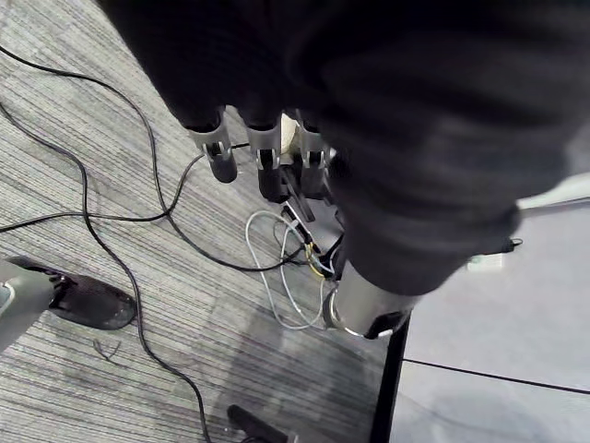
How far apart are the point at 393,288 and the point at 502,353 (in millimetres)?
701

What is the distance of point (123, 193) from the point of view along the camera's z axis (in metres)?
0.49

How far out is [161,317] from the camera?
48.2 cm

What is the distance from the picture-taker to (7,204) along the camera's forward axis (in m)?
0.40

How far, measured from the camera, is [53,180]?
0.44 metres

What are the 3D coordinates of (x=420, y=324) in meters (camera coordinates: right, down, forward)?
(0.326, 0.260, 0.761)

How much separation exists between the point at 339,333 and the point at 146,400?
430 millimetres

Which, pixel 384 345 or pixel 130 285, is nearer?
pixel 130 285

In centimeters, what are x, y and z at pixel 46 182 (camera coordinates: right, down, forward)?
(-40.6, -7.5, 43.6)

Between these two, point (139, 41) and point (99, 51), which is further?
point (99, 51)

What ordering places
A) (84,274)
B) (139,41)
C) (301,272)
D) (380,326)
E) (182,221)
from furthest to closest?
(301,272), (182,221), (84,274), (380,326), (139,41)

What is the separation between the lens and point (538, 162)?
45 millimetres

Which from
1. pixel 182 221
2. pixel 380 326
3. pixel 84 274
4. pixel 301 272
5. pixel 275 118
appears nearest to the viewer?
pixel 380 326

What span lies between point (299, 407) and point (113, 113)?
695mm

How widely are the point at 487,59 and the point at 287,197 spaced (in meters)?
0.62

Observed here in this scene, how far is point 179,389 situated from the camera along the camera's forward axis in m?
0.47

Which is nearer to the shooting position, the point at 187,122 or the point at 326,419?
the point at 187,122

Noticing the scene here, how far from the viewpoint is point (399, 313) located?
0.278ft

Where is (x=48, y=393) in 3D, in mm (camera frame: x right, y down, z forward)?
(-356, 229, 380)

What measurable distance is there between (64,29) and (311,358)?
0.81 meters

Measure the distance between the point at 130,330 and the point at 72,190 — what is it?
249 mm

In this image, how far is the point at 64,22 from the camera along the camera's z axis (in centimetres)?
49.4

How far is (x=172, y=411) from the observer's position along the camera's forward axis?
1.508ft
